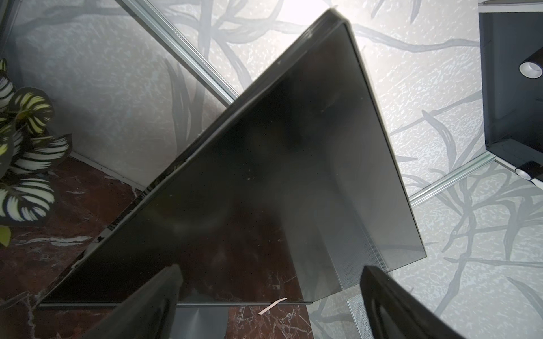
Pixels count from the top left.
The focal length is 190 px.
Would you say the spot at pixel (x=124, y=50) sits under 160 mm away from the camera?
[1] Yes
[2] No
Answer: [2] No
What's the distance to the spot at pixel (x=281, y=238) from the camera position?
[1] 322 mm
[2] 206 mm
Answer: [2] 206 mm
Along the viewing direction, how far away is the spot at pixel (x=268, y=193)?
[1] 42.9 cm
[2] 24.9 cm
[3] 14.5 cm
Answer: [3] 14.5 cm
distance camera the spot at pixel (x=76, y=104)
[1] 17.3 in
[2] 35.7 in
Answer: [1] 17.3 in
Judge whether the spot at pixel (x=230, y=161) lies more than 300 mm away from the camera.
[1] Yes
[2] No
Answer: [2] No
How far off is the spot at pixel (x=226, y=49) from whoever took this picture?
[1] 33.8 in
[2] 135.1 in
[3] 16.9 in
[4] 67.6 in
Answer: [3] 16.9 in
